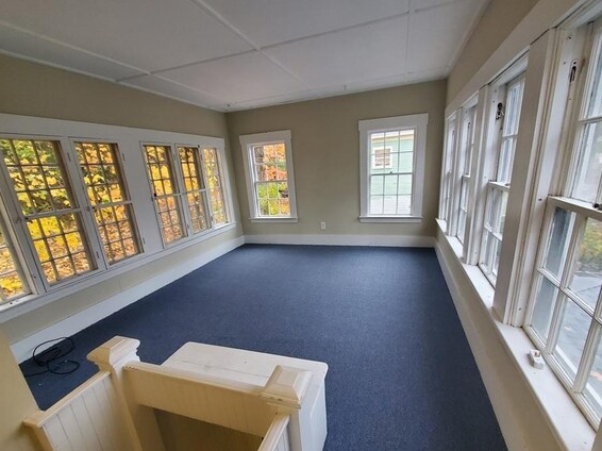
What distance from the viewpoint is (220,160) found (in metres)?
4.60

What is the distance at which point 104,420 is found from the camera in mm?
1038

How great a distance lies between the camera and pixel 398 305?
2.56 meters

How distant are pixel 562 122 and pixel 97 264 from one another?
12.2 ft

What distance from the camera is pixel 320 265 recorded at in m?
3.76

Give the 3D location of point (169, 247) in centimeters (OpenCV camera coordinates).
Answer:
(-177, 31, 354)

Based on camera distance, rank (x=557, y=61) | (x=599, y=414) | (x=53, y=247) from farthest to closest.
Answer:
1. (x=53, y=247)
2. (x=557, y=61)
3. (x=599, y=414)

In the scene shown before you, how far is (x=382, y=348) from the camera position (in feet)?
6.56

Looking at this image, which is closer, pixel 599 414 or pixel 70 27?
pixel 599 414

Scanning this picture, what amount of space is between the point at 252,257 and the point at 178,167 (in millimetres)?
1751

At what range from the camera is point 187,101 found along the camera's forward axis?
3838 mm

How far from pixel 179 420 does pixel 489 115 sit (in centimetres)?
272

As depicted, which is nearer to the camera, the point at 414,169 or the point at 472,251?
the point at 472,251

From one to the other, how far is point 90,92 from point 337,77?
8.60ft

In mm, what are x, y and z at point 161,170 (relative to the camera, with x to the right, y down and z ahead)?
(-1862, -720, 3539)

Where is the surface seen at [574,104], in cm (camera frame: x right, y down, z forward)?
(108, -47, 100)

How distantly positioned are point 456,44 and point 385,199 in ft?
7.23

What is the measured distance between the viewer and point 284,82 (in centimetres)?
321

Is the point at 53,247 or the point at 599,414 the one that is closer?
the point at 599,414

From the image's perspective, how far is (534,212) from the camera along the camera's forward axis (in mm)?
1153

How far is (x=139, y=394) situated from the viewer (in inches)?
42.8

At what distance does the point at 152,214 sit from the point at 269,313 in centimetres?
199

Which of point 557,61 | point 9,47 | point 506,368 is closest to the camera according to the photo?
point 557,61
